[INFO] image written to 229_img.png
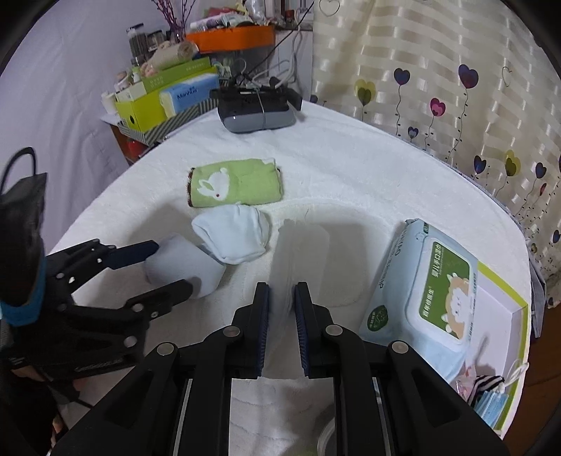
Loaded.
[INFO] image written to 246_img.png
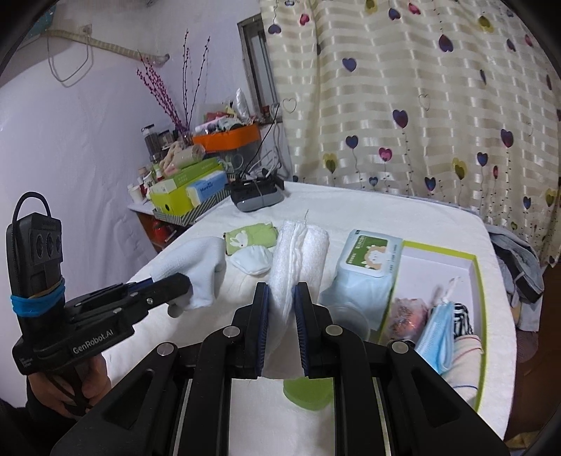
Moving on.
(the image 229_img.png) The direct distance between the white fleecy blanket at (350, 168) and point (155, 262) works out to 277 mm.
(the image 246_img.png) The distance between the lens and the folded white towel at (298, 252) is 131 mm.
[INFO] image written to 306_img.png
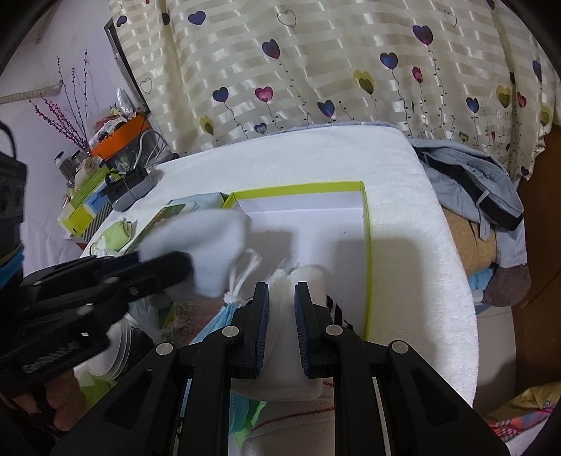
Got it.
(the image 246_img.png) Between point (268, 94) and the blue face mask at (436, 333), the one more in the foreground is the blue face mask at (436, 333).
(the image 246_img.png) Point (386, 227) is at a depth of 423 mm.
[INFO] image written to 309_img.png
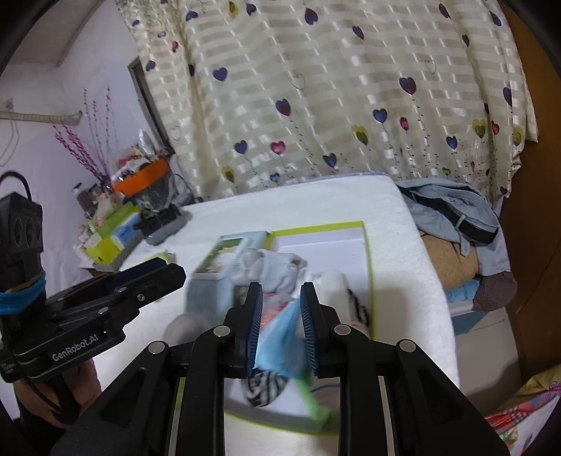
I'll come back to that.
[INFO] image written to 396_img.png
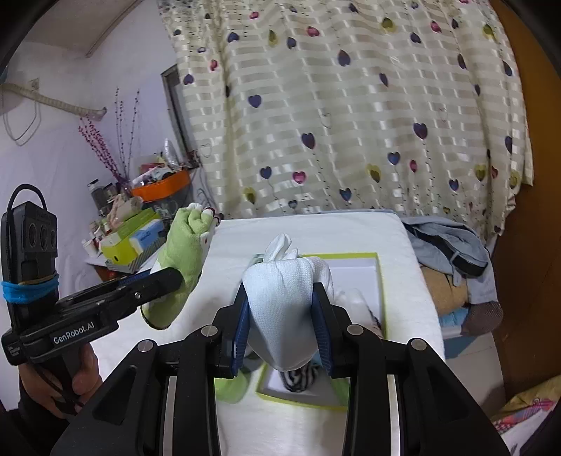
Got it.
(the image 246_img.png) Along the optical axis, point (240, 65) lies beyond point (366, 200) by 204 mm.
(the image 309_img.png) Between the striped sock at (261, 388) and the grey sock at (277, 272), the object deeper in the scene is the grey sock.
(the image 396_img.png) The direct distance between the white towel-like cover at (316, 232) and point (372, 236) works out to 146 mm.
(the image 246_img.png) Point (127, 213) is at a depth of 1016 mm.
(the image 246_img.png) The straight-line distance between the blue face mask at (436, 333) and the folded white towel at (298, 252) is 186 mm.
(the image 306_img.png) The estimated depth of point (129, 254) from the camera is 115 mm.
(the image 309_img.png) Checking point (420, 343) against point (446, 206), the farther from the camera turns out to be point (446, 206).
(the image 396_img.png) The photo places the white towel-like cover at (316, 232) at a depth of 555 mm.
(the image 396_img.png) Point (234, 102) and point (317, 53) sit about 341 mm from each other.
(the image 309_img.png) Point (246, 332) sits 79 mm from the camera.
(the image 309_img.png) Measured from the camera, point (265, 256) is 255 mm away.
